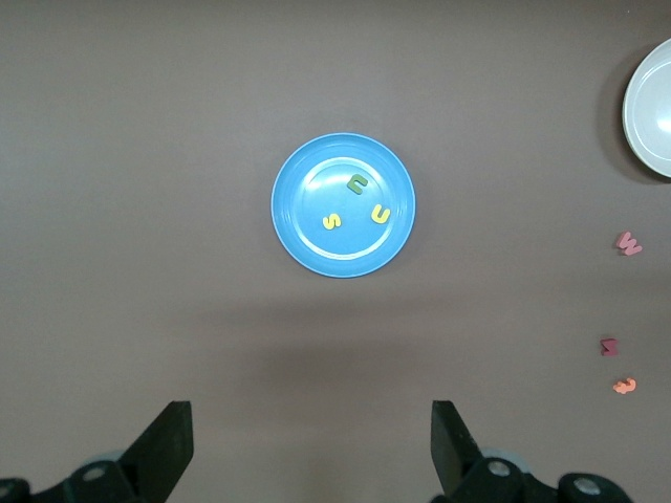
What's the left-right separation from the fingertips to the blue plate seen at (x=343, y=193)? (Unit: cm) right: 1.6
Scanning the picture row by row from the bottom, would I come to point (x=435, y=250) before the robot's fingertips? no
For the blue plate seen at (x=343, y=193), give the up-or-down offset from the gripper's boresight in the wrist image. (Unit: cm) up: 11.4
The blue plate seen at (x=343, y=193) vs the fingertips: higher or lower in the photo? higher
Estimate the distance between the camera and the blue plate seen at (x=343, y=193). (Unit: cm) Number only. 57.3
